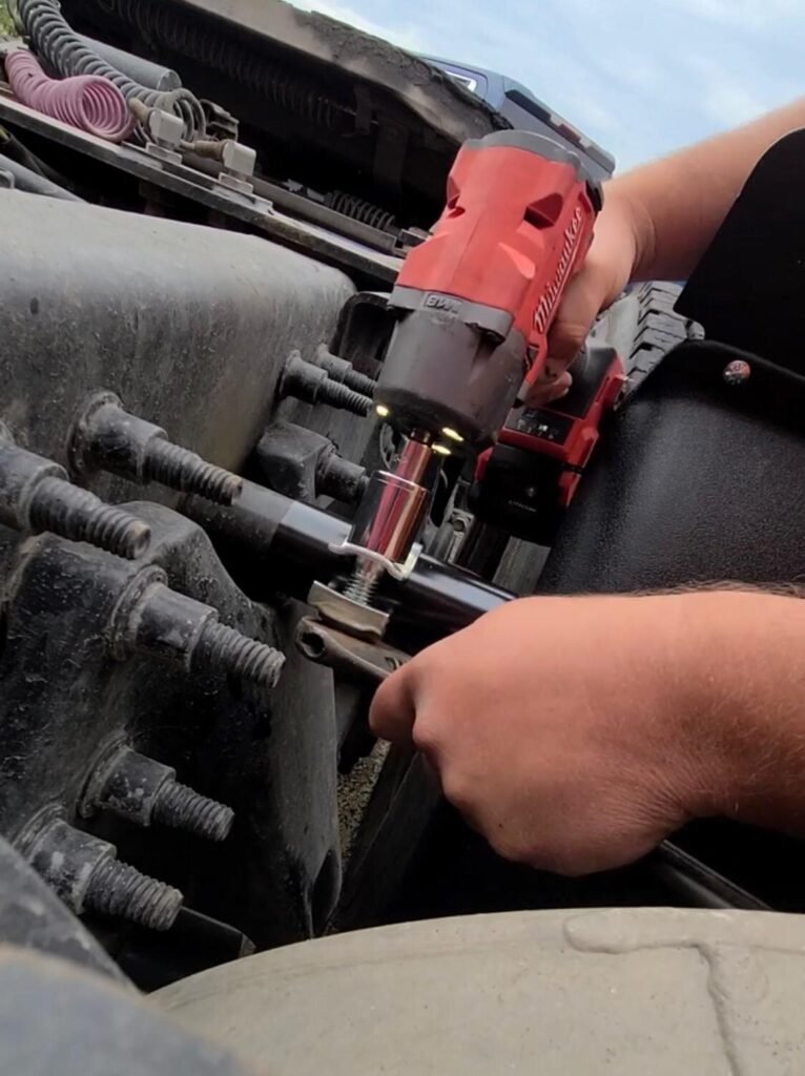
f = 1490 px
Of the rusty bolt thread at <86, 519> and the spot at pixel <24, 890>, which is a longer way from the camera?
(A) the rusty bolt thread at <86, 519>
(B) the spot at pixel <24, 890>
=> A
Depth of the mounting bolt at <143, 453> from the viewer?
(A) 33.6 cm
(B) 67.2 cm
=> B
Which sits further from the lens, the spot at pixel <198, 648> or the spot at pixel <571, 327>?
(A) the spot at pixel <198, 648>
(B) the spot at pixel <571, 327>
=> B
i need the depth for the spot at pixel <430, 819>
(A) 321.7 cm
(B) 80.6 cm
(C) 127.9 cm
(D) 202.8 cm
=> B
